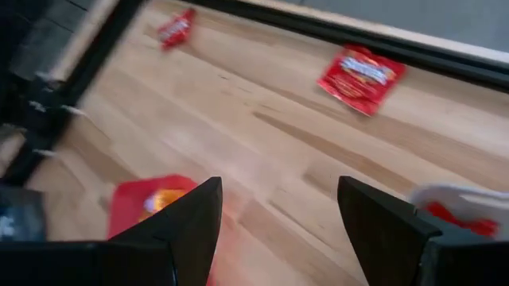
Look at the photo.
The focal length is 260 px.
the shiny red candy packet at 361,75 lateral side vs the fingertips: right
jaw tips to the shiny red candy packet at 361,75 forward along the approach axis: 23 centimetres
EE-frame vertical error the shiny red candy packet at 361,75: 2 centimetres up
